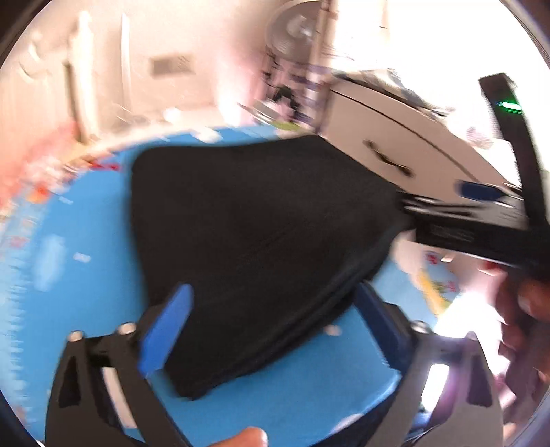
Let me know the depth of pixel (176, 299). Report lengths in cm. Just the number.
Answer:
8.9
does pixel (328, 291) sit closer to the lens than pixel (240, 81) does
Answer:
Yes.
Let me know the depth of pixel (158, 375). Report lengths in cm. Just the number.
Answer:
12.7
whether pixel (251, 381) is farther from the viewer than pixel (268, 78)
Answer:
No.
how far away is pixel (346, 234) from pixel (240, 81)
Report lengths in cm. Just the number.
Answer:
88.2
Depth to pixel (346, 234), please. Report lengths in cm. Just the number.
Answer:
18.3
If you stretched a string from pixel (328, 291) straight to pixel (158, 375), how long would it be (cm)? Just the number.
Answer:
16.1
